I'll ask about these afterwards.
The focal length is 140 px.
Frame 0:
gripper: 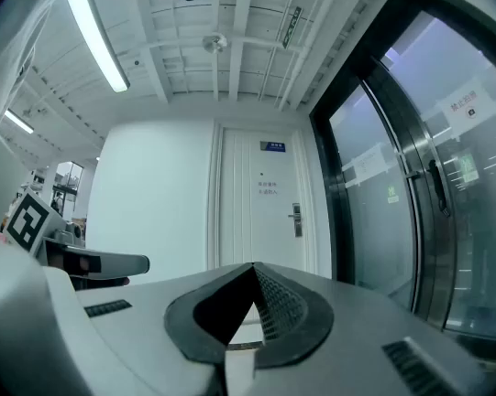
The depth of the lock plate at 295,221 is 4.3 ft.
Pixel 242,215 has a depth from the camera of 4.2 ft.
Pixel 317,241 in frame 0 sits 4.1 ft from the camera.
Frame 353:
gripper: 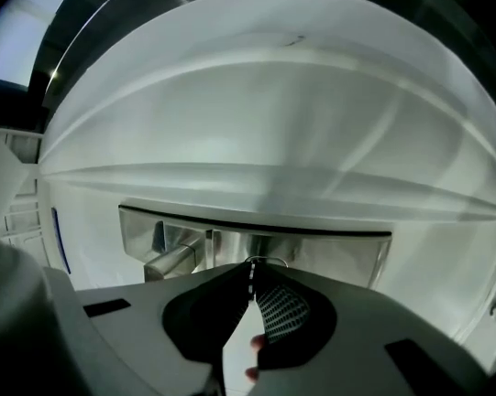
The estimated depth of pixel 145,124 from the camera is 0.3 ft.
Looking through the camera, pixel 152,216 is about 0.5 ft away.
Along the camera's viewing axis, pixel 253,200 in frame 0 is 4.3 ft out.
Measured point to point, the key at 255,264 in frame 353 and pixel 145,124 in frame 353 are 0.5 ft apart.
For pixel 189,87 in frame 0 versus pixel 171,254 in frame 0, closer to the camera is pixel 171,254 in frame 0.
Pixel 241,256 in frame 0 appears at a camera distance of 3.9 ft.
